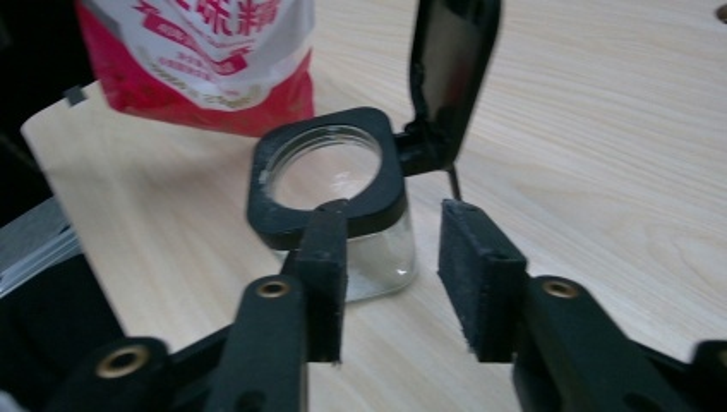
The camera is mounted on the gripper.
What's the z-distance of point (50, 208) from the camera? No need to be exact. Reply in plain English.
It's about 1322 millimeters away.
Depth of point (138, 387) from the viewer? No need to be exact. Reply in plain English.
50 millimeters from the camera.
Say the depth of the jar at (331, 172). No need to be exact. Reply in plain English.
Estimated at 189 millimeters.
